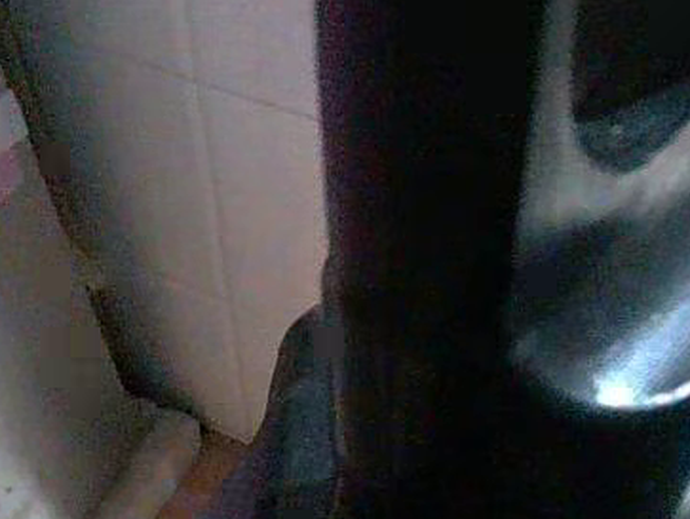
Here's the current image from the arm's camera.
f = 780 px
<question>Less than 40 cm between the lens and the spot at pixel (219, 132)?</question>
<answer>No</answer>
<question>Camera-to-spot at pixel (308, 447) range? No need to be exact.</question>
<answer>7 cm</answer>
<question>Is the spot at pixel (192, 253) less than 110 cm from the camera?</question>
<answer>Yes</answer>
<question>What's the spatial distance between the spot at pixel (242, 267) and the spot at pixel (14, 113)? No need to be exact.</question>
<answer>23 cm</answer>
<question>Estimate the distance between the camera and the spot at pixel (48, 491). No need to be exact.</question>
<answer>74 cm</answer>
<question>Tell me how far it is between the spot at pixel (48, 491) and the spot at pixel (192, 253). No need to be exact.</question>
<answer>26 cm</answer>
<question>Tell me the distance from the viewpoint to the spot at pixel (242, 267). No need to be exact.</question>
<answer>73 cm</answer>
<question>From the camera, how far is the spot at pixel (14, 113)? No need to be exact.</question>
<answer>58 cm</answer>
